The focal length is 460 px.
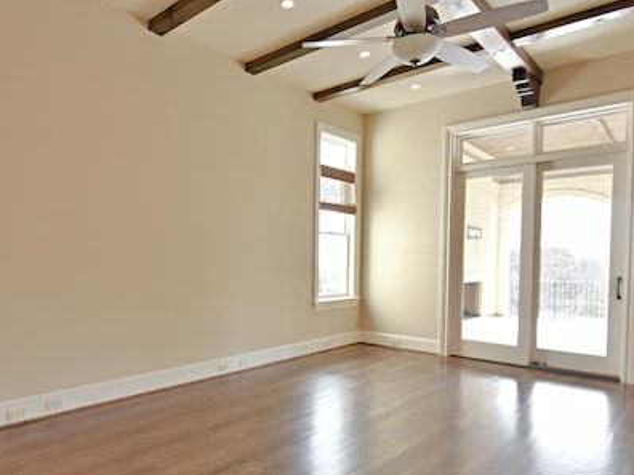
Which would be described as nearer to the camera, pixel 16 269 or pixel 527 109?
pixel 16 269

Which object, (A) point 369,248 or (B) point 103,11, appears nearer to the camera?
(B) point 103,11

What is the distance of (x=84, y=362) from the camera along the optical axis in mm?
3584

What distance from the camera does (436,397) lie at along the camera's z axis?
13.8 feet

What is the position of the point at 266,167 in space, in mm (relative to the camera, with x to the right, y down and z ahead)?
(-617, -812, 5450)

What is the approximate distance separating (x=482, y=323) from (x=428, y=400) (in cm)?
213

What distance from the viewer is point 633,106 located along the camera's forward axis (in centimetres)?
508

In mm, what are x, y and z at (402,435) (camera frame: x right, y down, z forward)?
(607, 1436, 3227)

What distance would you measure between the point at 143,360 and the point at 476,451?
286 centimetres

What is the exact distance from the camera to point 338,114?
6558mm

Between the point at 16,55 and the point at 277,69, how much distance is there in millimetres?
2712

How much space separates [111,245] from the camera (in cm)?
382

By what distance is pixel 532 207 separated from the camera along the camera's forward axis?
5582 mm

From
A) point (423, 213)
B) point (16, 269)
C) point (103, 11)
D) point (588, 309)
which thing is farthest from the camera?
point (423, 213)

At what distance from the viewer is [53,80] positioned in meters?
3.52

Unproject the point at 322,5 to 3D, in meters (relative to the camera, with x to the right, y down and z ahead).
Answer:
(0.03, -1.93, 4.04)

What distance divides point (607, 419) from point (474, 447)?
4.63ft

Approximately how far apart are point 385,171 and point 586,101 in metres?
2.47

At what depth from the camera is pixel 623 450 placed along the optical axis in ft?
10.3

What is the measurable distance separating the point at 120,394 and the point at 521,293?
456 cm

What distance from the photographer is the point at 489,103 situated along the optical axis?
594 cm

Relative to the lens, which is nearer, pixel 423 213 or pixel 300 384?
pixel 300 384

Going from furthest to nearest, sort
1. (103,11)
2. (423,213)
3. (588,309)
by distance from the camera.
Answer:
(423,213) → (588,309) → (103,11)
